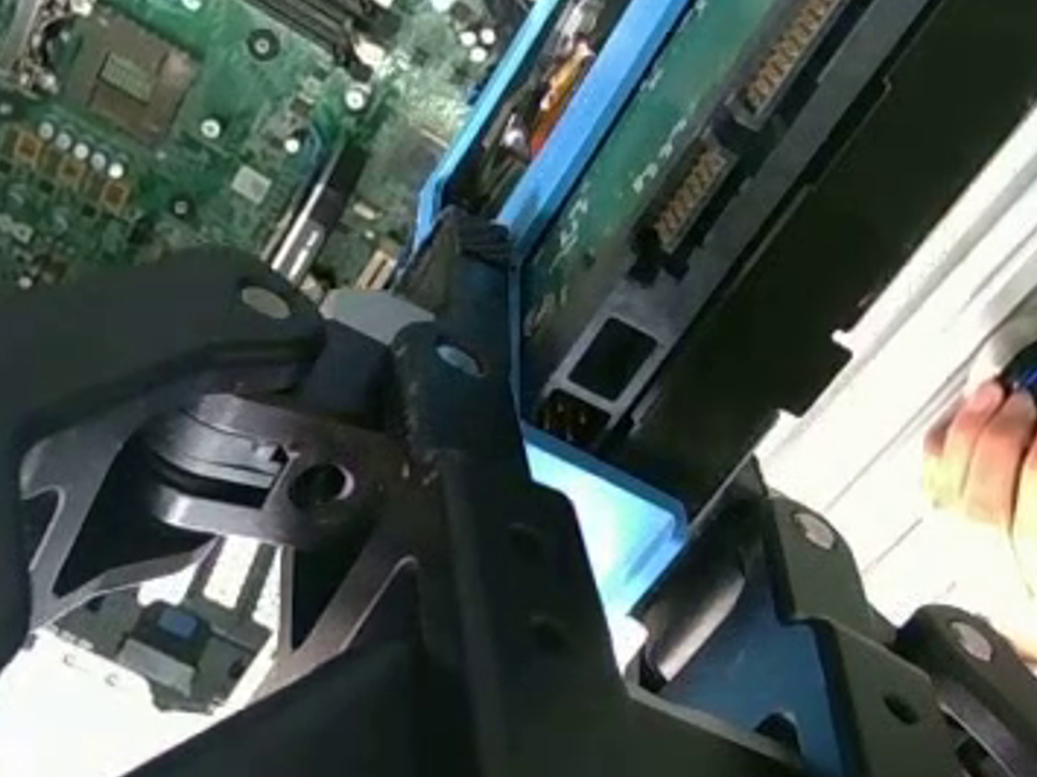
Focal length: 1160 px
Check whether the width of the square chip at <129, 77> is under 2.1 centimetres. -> No
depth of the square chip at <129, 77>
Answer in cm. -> Estimated at 43.3 centimetres.
